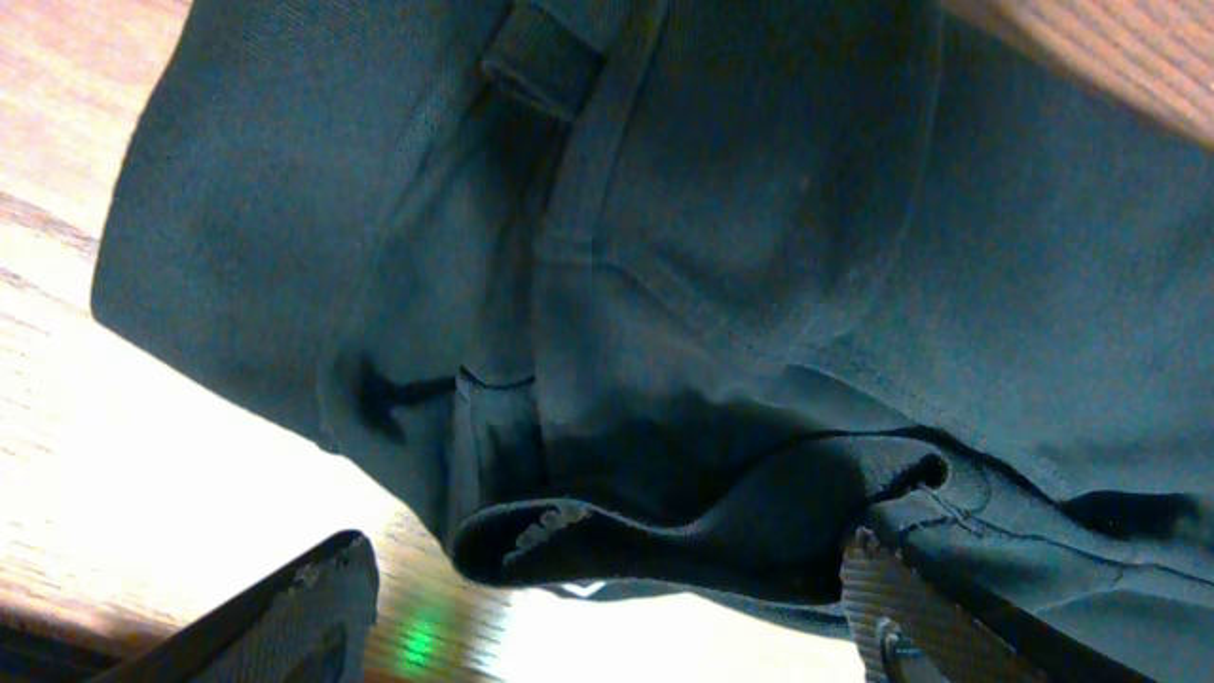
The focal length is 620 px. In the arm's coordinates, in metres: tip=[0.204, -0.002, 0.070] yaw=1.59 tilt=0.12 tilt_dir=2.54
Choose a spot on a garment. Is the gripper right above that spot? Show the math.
Garment: pixel (710, 277)
Where the gripper would land: (588, 361)
Gap right in the image: about 0.031 m
Gap up in the image: about 0.024 m
Image right, in the arm's axes = (cos(yaw), sin(yaw)) = (cos(1.59), sin(1.59)) = (-0.019, 1.000)
Image up, in the arm's axes = (-sin(yaw), cos(yaw)) = (-1.000, -0.019)
Move = gap right * image right + gap up * image up = 0.031 * (-0.019, 1.000) + 0.024 * (-1.000, -0.019) = (-0.025, 0.031) m
Target = tip + move = (0.204, -0.002) + (-0.025, 0.031) = (0.179, 0.029) m
Length of the move = sqrt((-0.025)^2 + 0.031^2) = 0.040 m
Lined up (within 0.02 m)? 0.040 >= 0.02, so no
